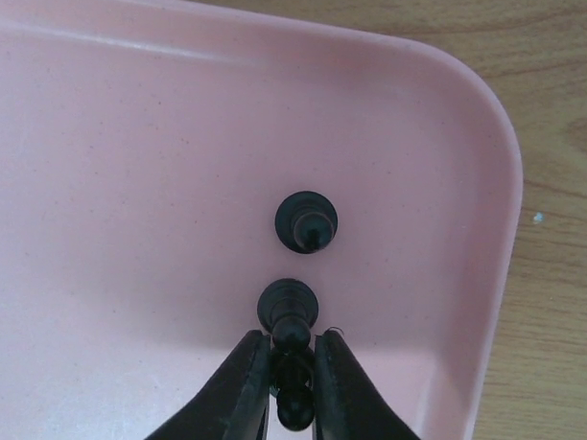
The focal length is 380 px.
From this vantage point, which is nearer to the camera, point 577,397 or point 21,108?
point 21,108

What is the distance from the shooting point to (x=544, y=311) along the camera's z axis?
10.8 cm

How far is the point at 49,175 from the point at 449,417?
0.126 m

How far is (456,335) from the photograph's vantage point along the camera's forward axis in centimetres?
10.5

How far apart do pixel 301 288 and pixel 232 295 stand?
0.74 inches

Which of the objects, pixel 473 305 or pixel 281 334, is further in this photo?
pixel 473 305

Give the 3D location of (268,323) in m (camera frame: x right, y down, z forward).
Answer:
(-0.006, 0.026, 0.093)

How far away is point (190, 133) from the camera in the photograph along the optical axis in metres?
0.095

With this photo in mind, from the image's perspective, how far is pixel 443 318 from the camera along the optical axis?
0.104 metres

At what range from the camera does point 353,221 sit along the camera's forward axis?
10.0 centimetres

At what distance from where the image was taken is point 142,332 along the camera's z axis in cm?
10.0

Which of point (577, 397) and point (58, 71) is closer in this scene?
point (58, 71)

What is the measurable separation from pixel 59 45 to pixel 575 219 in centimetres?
14.4

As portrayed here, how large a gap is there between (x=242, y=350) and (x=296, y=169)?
0.151ft

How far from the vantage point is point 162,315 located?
10.0cm

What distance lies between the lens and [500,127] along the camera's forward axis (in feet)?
0.288

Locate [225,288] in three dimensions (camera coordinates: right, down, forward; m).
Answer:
(-0.018, 0.018, 0.100)

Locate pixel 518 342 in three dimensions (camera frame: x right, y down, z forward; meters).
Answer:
(0.066, 0.036, 0.109)

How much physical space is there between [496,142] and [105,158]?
0.097 metres

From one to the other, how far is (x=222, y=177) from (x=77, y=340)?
0.191 feet

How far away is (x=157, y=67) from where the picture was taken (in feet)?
0.302
